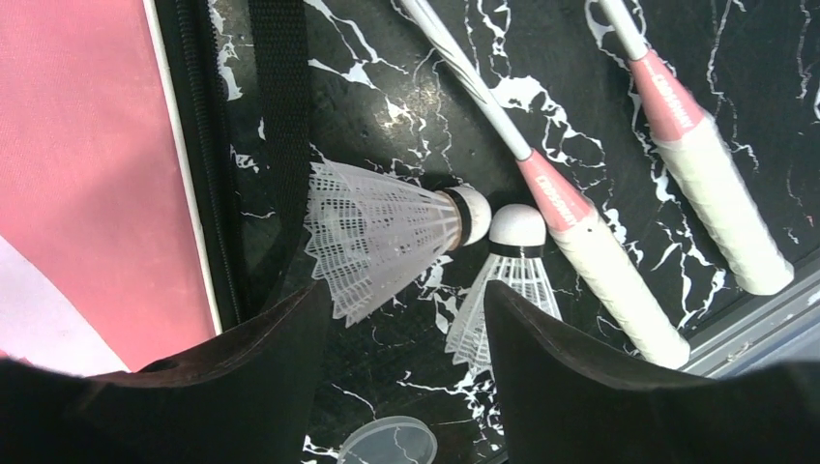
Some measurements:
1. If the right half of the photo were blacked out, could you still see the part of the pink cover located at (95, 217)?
Yes.
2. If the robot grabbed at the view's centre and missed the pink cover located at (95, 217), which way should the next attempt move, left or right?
Left.
